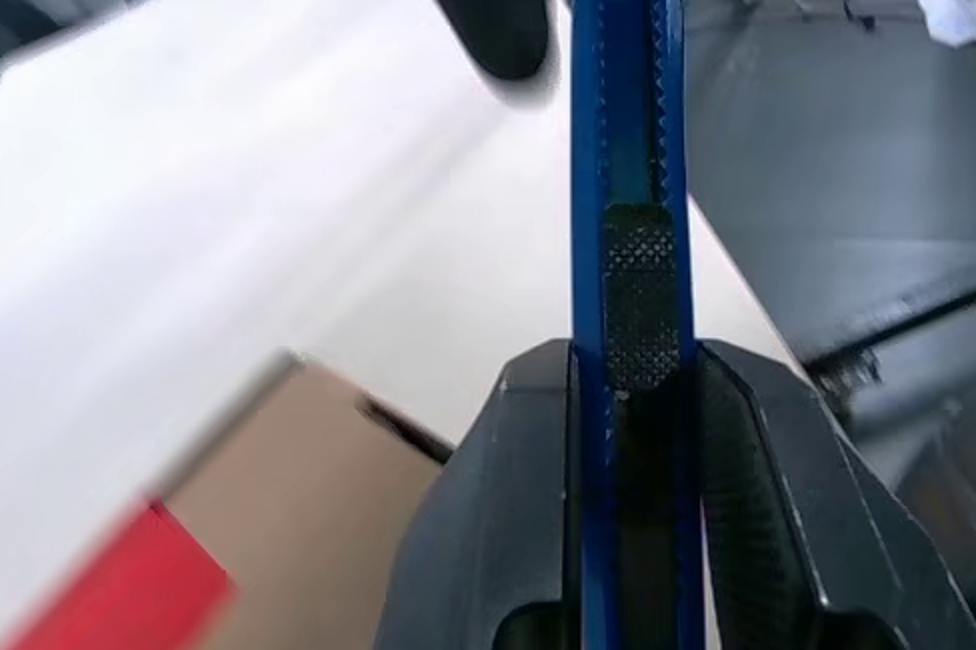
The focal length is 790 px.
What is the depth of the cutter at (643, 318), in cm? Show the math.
True span ≈ 1.5 cm
Endpoints: (572, 320), (693, 317)
Span in pixels = √((693 - 572)² + (320 - 317)²) = 121 px
Distance from the camera = focal length · true span / span in pixels = 790 · 1.5 / 121 = 9.8 cm
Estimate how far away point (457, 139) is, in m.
0.346
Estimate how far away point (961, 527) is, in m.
0.467
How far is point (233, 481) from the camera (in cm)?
17.8
